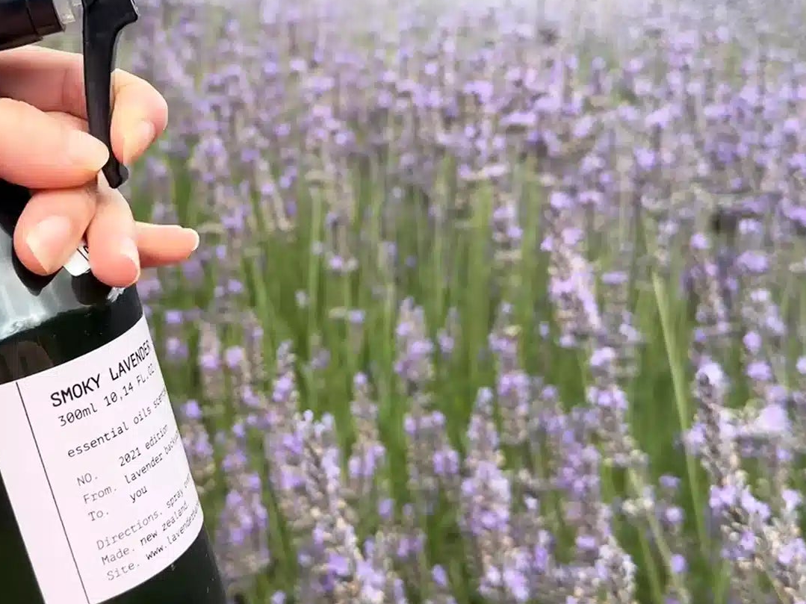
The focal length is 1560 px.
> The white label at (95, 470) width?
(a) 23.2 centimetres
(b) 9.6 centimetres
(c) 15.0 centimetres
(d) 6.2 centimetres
d
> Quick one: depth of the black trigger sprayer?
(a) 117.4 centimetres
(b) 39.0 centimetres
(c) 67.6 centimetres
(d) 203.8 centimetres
b
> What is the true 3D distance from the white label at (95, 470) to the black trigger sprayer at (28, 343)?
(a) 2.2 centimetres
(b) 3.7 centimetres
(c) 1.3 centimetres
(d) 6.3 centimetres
b
